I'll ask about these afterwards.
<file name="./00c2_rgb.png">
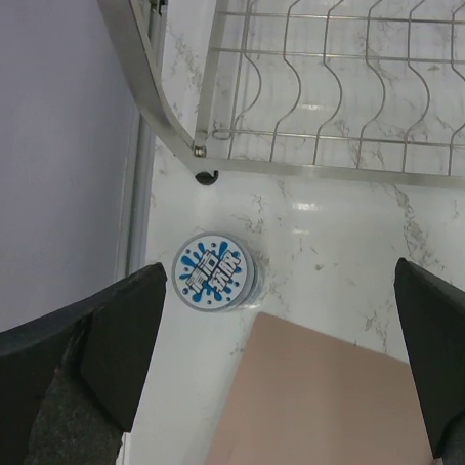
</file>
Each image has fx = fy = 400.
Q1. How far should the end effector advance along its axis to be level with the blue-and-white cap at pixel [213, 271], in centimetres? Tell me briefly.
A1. Roughly 8.9 centimetres.

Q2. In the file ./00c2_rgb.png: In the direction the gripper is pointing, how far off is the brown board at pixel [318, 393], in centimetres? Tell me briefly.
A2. That'd be 2.5 centimetres.

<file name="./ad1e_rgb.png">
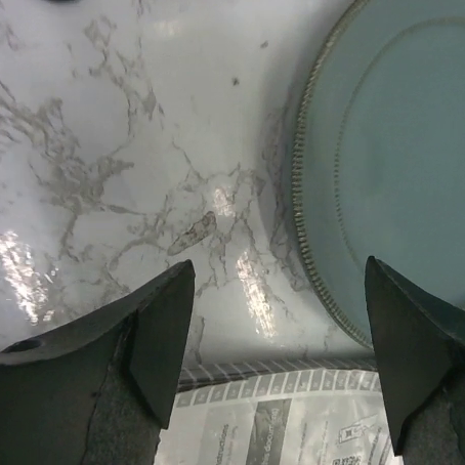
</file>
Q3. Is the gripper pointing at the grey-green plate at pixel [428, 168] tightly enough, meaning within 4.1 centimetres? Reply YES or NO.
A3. NO

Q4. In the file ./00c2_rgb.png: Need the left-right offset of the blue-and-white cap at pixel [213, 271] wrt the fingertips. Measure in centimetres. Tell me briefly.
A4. 5.2 centimetres left, approximately.

